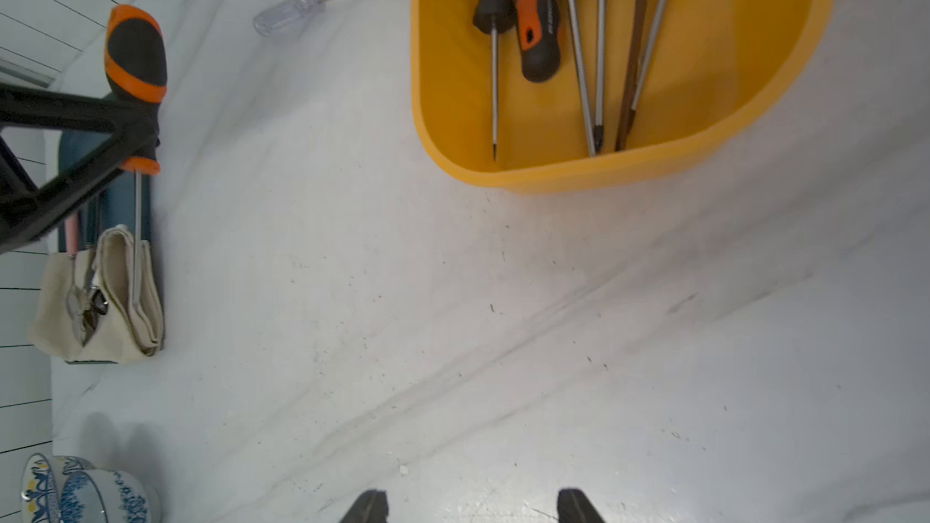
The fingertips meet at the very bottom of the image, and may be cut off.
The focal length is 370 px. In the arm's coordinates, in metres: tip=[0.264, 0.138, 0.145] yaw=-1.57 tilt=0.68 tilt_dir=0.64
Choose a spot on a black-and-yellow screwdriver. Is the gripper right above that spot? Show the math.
Black-and-yellow screwdriver: pixel (495, 11)
Where the gripper would land: (574, 408)
Offset right in the image ≈ -0.038 m
Offset up in the image ≈ 0.216 m
Image right, in the arm's axes = (cos(yaw), sin(yaw)) = (cos(-1.57), sin(-1.57)) = (0.001, -1.000)
Image up, in the arm's axes = (-sin(yaw), cos(yaw)) = (1.000, 0.001)
Move = offset right × image right + offset up × image up = -0.038 × (0.001, -1.000) + 0.216 × (1.000, 0.001) = (0.216, 0.038) m
Target = tip + move = (0.264, 0.138) + (0.216, 0.038) = (0.480, 0.176) m
Length of the move = √(0.216² + 0.038²) = 0.219 m
Lined up (within 0.02 m)? 0.219 ≥ 0.02, so no
